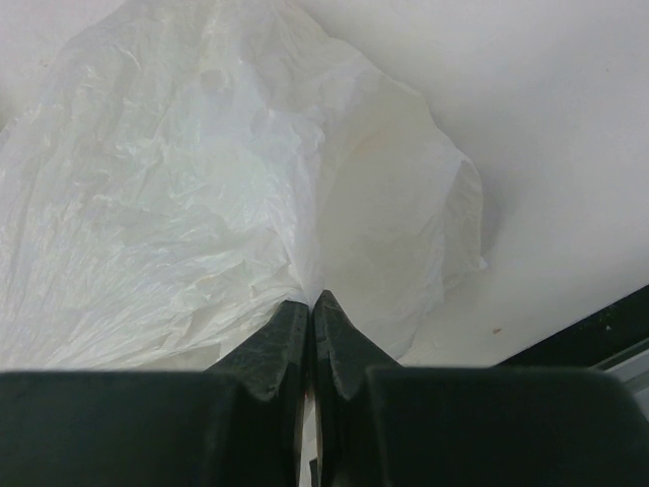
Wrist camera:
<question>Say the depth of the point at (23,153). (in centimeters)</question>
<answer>Roughly 22.7 cm</answer>
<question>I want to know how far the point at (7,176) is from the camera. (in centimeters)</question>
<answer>Roughly 22.7 cm</answer>
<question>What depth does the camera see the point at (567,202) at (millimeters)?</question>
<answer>Roughly 282 mm</answer>
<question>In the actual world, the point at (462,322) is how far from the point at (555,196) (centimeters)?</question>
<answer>Roughly 10.1 cm</answer>
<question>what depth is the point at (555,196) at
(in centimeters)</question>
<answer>Roughly 28.4 cm</answer>
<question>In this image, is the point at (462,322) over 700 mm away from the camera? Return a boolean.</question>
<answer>False</answer>
